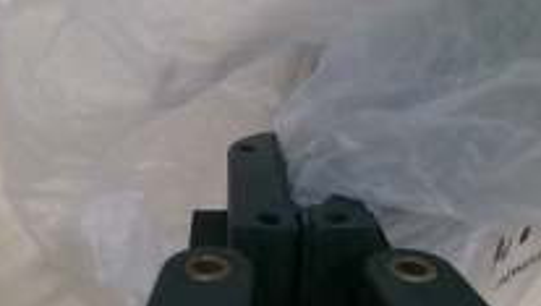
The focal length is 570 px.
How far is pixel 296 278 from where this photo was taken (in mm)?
89

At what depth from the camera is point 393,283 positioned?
0.241 ft

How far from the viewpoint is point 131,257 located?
0.472ft

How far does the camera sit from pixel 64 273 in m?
0.155

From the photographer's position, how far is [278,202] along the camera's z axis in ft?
0.298

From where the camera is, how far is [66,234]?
15.4cm

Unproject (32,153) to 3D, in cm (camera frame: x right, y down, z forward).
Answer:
(-7.0, 0.0, 16.4)

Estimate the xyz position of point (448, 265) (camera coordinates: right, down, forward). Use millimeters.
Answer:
(24, 15, 78)

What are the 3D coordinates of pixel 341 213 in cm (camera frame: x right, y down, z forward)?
(1.1, 1.0, 9.1)

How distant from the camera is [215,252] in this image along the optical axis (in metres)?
0.079

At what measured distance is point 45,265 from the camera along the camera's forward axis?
0.158m

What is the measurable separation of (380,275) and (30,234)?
12.0 cm

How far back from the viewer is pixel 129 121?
164 millimetres

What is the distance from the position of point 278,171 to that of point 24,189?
9.5cm
